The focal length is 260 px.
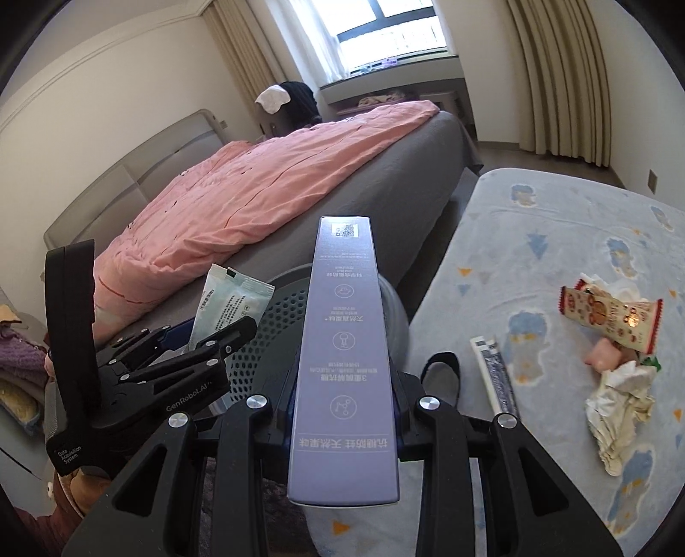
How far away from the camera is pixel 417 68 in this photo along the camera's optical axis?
1494mm

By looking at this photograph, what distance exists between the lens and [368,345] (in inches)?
3.75

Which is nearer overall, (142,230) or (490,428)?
(490,428)

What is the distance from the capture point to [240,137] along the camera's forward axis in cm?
228.5

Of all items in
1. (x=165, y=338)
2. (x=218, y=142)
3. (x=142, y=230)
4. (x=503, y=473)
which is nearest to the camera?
(x=503, y=473)

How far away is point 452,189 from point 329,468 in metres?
1.001

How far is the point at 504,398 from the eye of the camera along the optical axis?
16.9 centimetres

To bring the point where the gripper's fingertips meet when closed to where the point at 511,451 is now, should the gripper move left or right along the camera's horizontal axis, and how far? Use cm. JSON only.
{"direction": "right", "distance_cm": 4.4}

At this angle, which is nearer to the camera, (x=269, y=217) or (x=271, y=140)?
(x=269, y=217)

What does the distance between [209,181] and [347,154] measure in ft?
3.320

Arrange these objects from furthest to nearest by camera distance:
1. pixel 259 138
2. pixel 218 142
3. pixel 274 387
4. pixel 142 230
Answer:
pixel 259 138 > pixel 218 142 > pixel 142 230 > pixel 274 387

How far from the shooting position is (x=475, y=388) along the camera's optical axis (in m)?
0.200

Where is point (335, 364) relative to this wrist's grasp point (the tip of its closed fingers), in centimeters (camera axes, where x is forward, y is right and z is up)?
(-4.0, -0.4, 1.0)

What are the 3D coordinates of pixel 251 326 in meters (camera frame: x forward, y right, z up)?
(0.187, -0.068, -0.029)

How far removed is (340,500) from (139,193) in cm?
233.4

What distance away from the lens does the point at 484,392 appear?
0.194m

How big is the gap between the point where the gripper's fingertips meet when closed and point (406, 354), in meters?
0.139

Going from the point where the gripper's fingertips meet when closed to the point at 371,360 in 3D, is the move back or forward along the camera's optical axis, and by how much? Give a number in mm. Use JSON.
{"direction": "back", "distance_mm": 39}

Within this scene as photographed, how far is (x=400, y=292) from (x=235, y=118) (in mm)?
2659

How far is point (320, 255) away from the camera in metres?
0.132

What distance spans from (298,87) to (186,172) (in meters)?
1.090

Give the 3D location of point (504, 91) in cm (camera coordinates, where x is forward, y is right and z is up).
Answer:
(115.6, 109.2, 133.0)

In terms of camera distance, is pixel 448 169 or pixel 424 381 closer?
pixel 424 381

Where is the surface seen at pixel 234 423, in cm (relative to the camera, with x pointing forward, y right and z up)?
(6.5, -3.2, -4.0)

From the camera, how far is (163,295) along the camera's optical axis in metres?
0.426

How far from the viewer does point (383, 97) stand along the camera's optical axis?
72.85 inches

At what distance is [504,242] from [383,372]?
1.032ft
